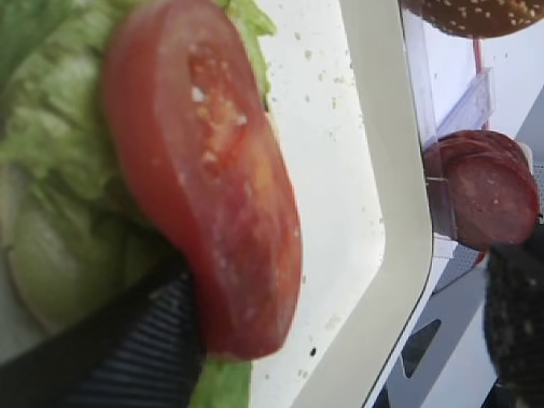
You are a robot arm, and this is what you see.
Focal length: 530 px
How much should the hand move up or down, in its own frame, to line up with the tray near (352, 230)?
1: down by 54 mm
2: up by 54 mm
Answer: 1
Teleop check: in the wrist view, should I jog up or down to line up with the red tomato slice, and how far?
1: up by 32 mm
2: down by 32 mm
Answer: 1
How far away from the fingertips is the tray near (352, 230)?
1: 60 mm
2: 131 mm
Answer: 2
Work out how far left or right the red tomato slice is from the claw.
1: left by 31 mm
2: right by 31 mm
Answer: 1
